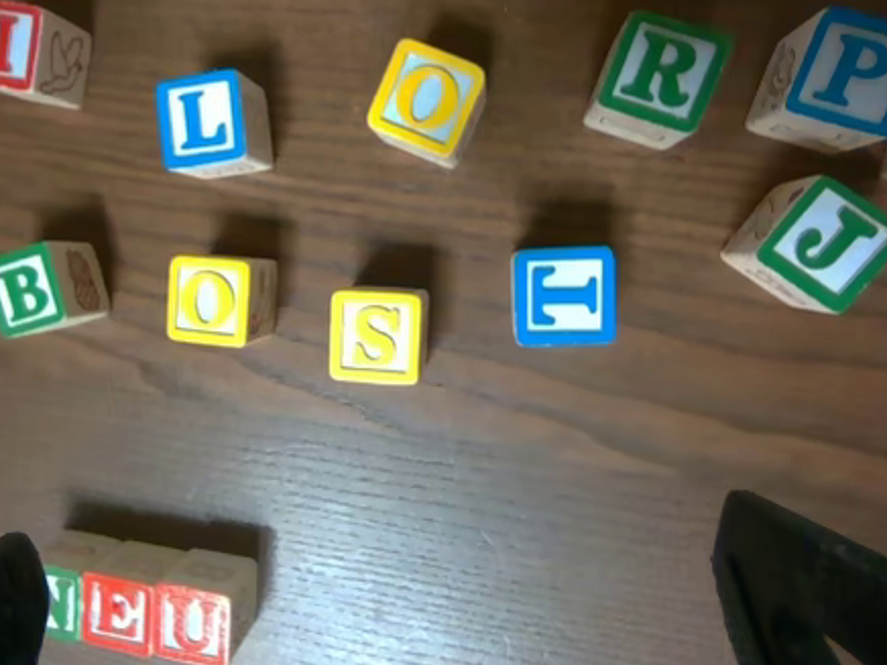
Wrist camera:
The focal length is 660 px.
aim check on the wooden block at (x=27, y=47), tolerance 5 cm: Nope
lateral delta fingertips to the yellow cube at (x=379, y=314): Right 0.6 cm
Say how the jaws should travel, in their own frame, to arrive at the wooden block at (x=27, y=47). Left 11.9 cm, up 6.5 cm and forward 18.0 cm
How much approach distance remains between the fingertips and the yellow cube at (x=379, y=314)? 12.8 cm
